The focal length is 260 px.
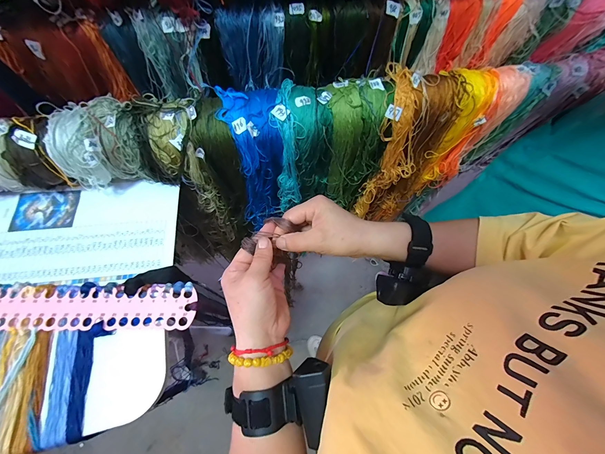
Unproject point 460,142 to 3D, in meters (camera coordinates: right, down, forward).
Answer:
(0.311, -0.166, 0.511)

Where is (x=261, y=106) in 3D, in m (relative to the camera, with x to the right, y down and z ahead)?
(-0.061, -0.181, 0.392)

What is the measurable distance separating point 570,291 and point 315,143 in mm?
359

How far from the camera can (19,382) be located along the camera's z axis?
0.319 m

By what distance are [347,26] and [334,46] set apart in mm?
36

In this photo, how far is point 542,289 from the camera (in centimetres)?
19.5

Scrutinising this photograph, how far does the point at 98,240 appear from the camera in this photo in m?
0.404

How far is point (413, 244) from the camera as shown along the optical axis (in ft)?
0.942

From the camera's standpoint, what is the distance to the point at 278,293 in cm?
30.6

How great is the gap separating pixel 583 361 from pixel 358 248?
175 millimetres

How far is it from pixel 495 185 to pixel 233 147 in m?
0.527

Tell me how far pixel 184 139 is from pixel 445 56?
0.565 metres

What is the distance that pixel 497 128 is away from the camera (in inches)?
19.99

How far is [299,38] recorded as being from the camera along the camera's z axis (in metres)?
0.467

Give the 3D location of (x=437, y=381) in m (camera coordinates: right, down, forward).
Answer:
(0.100, 0.114, 0.192)

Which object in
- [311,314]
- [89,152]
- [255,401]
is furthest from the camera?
[311,314]

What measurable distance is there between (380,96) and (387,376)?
38.6 cm

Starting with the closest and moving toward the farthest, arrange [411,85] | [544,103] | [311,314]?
[411,85] < [544,103] < [311,314]

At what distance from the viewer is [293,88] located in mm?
405

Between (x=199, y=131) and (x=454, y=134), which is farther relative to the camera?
(x=454, y=134)

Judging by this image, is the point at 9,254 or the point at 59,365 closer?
the point at 59,365

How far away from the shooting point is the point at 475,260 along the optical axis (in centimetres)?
28.8
